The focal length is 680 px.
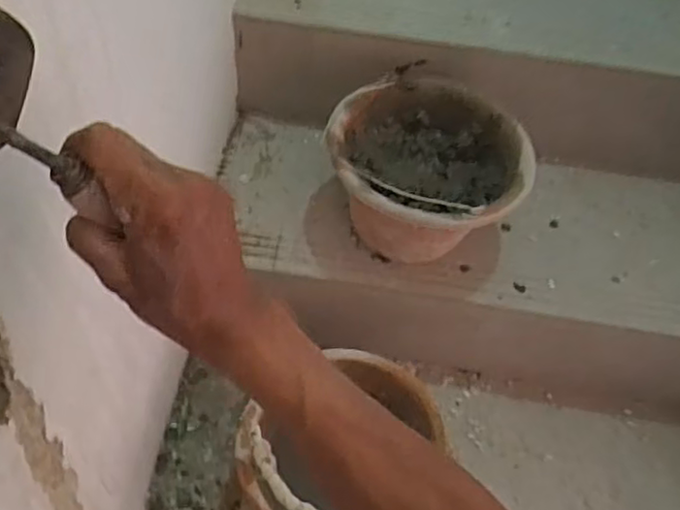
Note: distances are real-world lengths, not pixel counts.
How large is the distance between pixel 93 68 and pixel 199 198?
21.2 centimetres

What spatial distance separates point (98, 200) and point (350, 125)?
0.622 m

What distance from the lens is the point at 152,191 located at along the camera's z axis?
325 mm

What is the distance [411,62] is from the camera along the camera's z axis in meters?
0.963

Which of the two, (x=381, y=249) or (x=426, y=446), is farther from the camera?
(x=381, y=249)

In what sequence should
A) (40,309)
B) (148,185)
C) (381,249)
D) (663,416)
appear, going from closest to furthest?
(148,185), (40,309), (381,249), (663,416)

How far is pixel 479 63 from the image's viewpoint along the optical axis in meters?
0.945

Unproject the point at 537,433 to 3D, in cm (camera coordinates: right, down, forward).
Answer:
(28.5, 26.1, 101.8)

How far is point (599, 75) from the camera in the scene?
1.085 metres

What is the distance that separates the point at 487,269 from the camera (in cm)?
94.4

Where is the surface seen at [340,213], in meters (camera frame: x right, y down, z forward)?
(0.000, -0.058, 0.964)

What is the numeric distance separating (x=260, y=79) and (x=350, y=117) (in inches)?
7.34

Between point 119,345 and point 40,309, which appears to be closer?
point 40,309

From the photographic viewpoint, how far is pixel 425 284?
3.120 feet

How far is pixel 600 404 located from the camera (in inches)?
41.30

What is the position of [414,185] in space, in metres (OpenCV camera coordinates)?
(0.097, -0.092, 0.914)

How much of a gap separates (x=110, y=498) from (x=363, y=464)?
489 millimetres

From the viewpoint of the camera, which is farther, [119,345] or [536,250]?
[536,250]

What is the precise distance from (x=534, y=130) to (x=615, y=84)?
0.460 ft

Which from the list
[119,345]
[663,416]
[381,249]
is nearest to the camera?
[119,345]

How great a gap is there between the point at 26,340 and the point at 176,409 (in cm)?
55.5

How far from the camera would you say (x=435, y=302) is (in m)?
0.967

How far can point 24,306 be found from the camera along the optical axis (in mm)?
439
